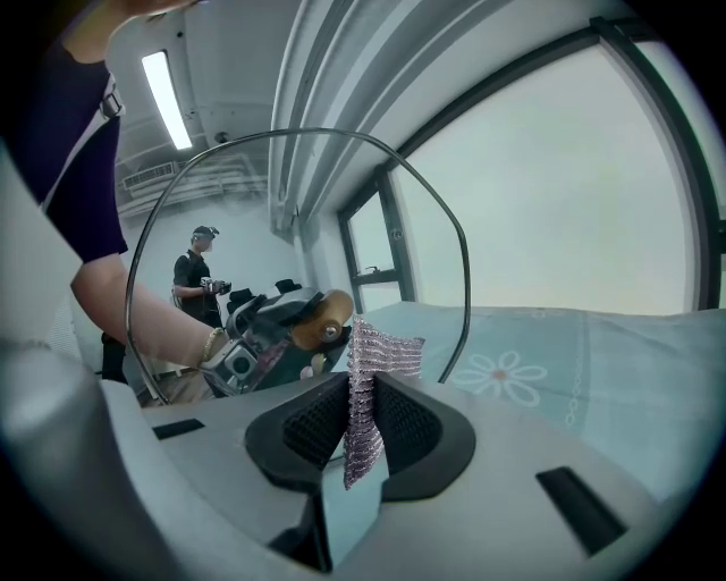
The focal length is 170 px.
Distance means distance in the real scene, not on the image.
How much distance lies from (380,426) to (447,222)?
1.154 meters

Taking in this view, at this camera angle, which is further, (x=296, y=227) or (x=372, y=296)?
(x=296, y=227)

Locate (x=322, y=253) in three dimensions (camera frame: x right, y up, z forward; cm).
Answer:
(-48.9, 45.5, 217.3)

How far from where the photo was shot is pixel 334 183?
4.786 ft

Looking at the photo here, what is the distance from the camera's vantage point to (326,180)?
161.7cm

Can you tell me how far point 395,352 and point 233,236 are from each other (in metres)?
3.326

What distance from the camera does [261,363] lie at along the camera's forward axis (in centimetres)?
15.5

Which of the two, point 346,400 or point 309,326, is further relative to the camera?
point 309,326

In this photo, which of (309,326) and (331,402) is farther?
(309,326)

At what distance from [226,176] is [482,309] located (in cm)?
352.0

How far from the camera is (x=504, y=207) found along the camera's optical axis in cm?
65.2

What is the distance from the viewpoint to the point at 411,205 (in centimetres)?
120.9

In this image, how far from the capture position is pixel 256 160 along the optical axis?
2.181m

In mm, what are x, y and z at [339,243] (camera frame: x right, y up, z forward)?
(-267, 588, 2175)

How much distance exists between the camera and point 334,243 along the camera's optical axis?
7.029 feet

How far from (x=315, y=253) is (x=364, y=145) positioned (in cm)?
171.8

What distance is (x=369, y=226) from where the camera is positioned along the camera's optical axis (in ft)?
5.710
